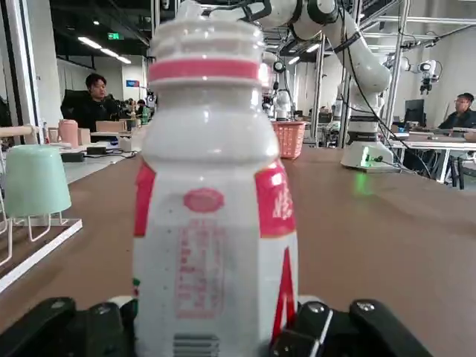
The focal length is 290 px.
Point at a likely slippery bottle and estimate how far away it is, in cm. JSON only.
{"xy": [216, 243], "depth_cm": 8.4}
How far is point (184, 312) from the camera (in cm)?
8.6
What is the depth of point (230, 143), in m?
0.086
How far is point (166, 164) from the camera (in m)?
0.087
